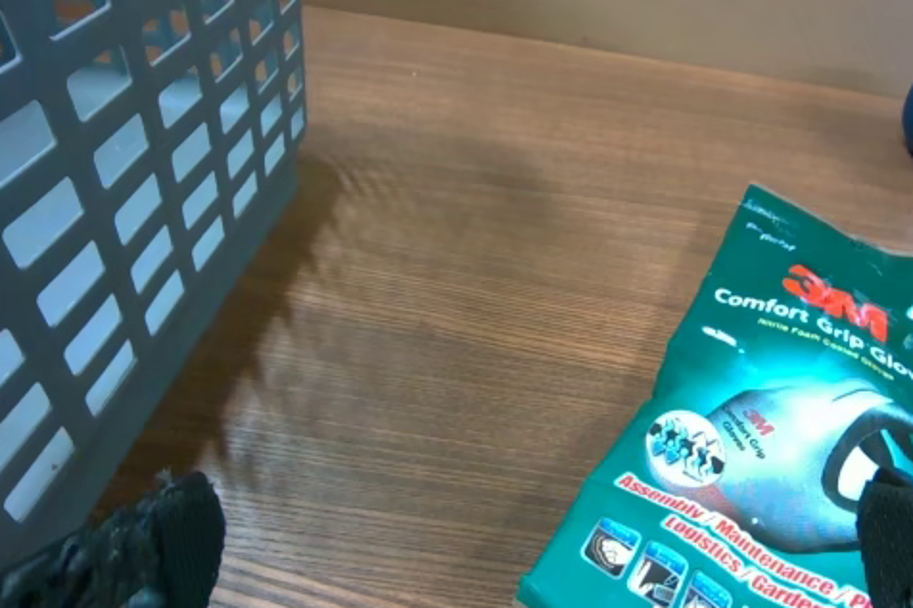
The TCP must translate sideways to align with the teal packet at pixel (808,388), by 11.6 cm to the right.
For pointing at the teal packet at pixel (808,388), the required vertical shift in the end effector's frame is down.
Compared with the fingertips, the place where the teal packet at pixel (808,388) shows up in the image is higher.
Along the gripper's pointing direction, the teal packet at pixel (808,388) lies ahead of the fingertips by 15.4 cm.
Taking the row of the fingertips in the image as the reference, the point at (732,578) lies below it.
